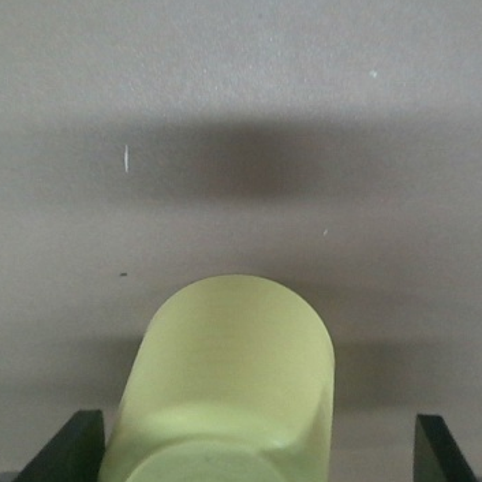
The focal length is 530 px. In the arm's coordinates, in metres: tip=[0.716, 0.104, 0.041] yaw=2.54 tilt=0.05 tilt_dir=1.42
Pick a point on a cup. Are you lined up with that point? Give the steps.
Cup: pixel (228, 410)
Where the gripper would land: (264, 426)
Error right in the picture ≈ -0.008 m
Error up in the picture ≈ 0.020 m
Picture right, in the arm's axes = (cos(yaw), sin(yaw)) = (cos(2.54), sin(2.54)) = (-0.824, 0.566)
Picture up, in the arm's axes = (-sin(yaw), cos(yaw)) = (-0.566, -0.824)
Move = error right × picture right + error up × picture up = -0.008 × (-0.824, 0.566) + 0.020 × (-0.566, -0.824) = (-0.005, -0.021) m
New position = tip + move = (0.716, 0.104) + (-0.005, -0.021) = (0.711, 0.083) m
Distance to move = √((-0.005)² + (-0.021)²) = 0.022 m
Lined up (within 0.02 m)? 0.022 ≥ 0.02, so no
